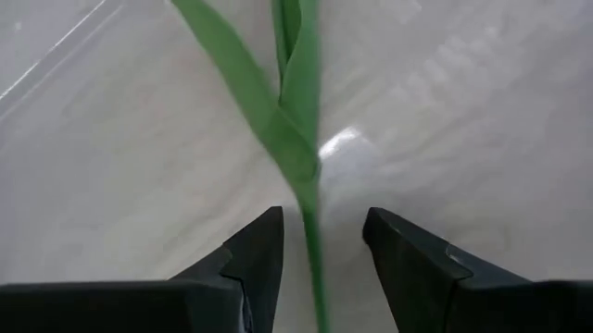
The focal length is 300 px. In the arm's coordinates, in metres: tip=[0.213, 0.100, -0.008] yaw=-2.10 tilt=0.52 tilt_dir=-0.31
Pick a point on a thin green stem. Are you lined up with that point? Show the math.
Thin green stem: pixel (313, 264)
Spot straight below the gripper: (327, 221)
Gap right in the picture ≈ -0.006 m
Gap up in the picture ≈ -0.016 m
Picture right, in the arm's axes = (cos(yaw), sin(yaw)) = (cos(-2.10), sin(-2.10)) = (-0.505, -0.863)
Picture up, in the arm's axes = (-sin(yaw), cos(yaw)) = (0.863, -0.505)
Move = gap right × picture right + gap up × picture up = -0.006 × (-0.505, -0.863) + (-0.016) × (0.863, -0.505) = (-0.011, 0.013) m
New position = tip + move = (0.213, 0.100) + (-0.011, 0.013) = (0.202, 0.113) m
Distance to move = √((-0.011)² + 0.013²) = 0.017 m
Lined up (within 0.02 m)? 0.017 < 0.02, so yes
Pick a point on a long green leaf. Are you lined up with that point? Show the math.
Long green leaf: pixel (250, 83)
Spot straight below the gripper: (327, 221)
Gap right in the picture ≈ -0.031 m
Gap up in the picture ≈ 0.057 m
Picture right, in the arm's axes = (cos(yaw), sin(yaw)) = (cos(-2.10), sin(-2.10)) = (-0.505, -0.863)
Picture up, in the arm's axes = (-sin(yaw), cos(yaw)) = (0.863, -0.505)
Move = gap right × picture right + gap up × picture up = -0.031 × (-0.505, -0.863) + 0.057 × (0.863, -0.505) = (0.065, -0.002) m
New position = tip + move = (0.213, 0.100) + (0.065, -0.002) = (0.278, 0.098) m
Distance to move = √(0.065² + (-0.002)²) = 0.065 m
Lined up (within 0.02 m)? 0.065 ≥ 0.02, so no
